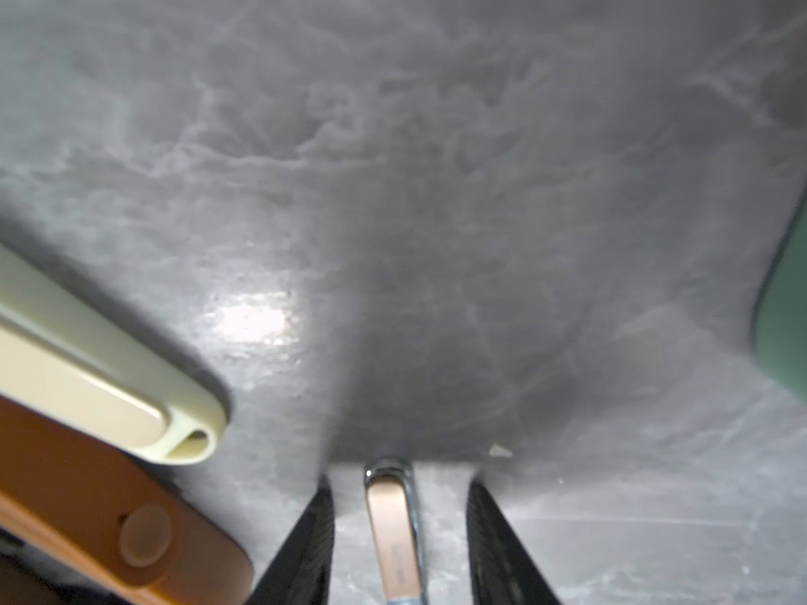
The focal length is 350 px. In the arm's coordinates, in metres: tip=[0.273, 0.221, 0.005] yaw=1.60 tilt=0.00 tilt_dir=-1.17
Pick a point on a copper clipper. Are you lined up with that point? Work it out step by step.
Copper clipper: at (395, 536)
Spot straight below the gripper: (382, 512)
Error right in the image ≈ 0.003 m
Error up in the image ≈ -0.003 m
Image right, in the arm's axes = (cos(yaw), sin(yaw)) = (cos(1.60), sin(1.60)) = (-0.029, 1.000)
Image up, in the arm's axes = (-sin(yaw), cos(yaw)) = (-1.000, -0.029)
Move = error right * image right + error up * image up = 0.003 * (-0.029, 1.000) + (-0.003) * (-1.000, -0.029) = (0.003, 0.003) m
Goal = tip + move = (0.273, 0.221) + (0.003, 0.003) = (0.276, 0.224) m
Distance to move = sqrt(0.003^2 + 0.003^2) = 0.004 m
Lined up (within 0.02 m)? 0.004 < 0.02, so yes
